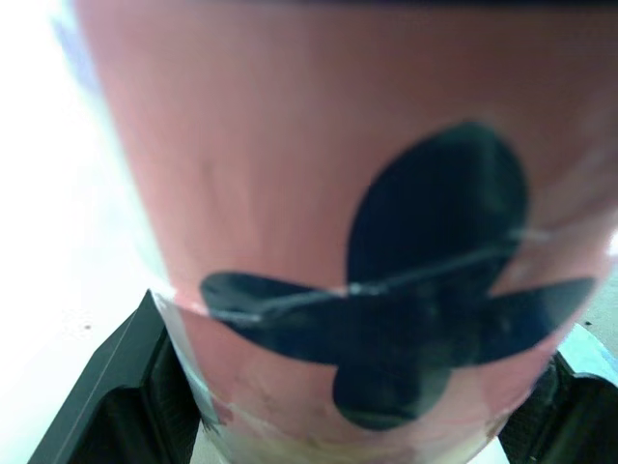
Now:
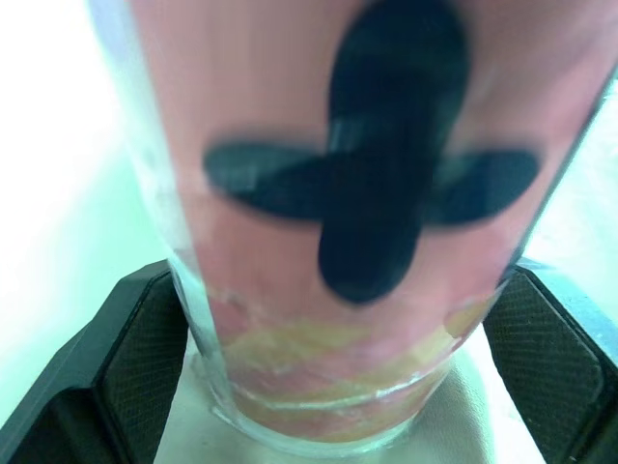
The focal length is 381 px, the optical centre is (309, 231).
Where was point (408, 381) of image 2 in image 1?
out of view
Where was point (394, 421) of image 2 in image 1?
out of view
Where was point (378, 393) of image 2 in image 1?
out of view
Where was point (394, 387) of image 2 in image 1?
out of view
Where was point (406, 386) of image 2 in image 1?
out of view
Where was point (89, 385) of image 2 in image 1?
on the gripper
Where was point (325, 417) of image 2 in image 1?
out of view
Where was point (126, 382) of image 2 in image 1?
on the gripper
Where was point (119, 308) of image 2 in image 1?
on the gripper
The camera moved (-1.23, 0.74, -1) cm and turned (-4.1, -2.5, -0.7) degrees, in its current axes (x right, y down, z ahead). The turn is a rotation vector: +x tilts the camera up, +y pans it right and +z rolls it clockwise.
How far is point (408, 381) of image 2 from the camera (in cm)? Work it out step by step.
Same point in image 1: out of view, so can't triangulate
Depth by eye ≈ 6.9 cm
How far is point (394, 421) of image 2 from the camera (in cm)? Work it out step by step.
Same point in image 1: out of view, so can't triangulate
Depth by eye ≈ 7.8 cm
